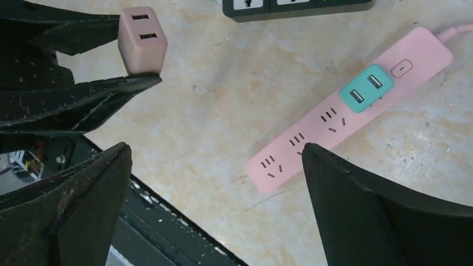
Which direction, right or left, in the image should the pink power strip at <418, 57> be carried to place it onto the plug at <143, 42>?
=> Left
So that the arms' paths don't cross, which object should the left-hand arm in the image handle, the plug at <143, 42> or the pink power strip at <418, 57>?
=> The plug
